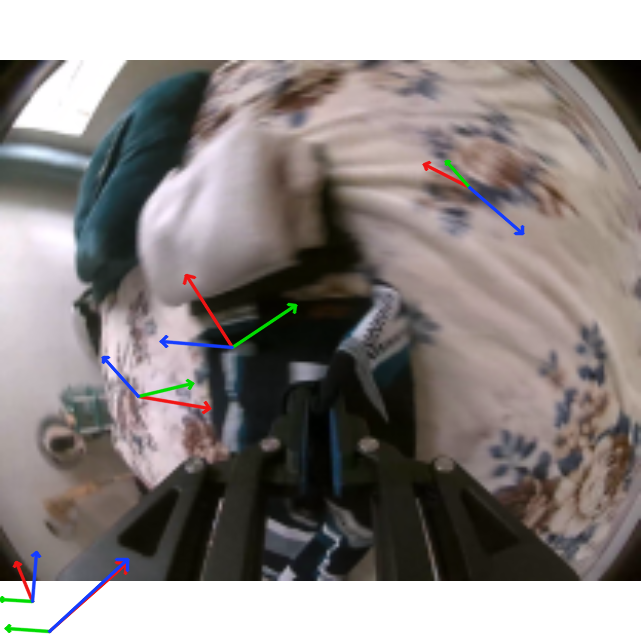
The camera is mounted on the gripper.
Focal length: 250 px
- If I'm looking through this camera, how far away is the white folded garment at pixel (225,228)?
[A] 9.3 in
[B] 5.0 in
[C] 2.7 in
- [A]
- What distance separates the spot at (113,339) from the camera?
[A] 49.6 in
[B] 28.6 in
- [B]
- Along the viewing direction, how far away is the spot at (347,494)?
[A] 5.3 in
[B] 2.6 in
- [B]
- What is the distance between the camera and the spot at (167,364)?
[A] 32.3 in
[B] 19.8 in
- [B]
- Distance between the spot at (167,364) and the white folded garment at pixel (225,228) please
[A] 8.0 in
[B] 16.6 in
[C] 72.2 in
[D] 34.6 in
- [B]
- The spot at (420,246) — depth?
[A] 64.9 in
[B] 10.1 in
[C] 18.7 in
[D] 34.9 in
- [B]
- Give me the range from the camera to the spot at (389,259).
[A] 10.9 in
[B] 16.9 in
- [A]
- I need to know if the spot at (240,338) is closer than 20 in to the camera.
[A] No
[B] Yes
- [B]
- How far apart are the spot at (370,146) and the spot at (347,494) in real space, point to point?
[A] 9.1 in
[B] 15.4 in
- [B]
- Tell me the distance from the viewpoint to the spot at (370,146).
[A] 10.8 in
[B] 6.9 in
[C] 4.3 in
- [A]
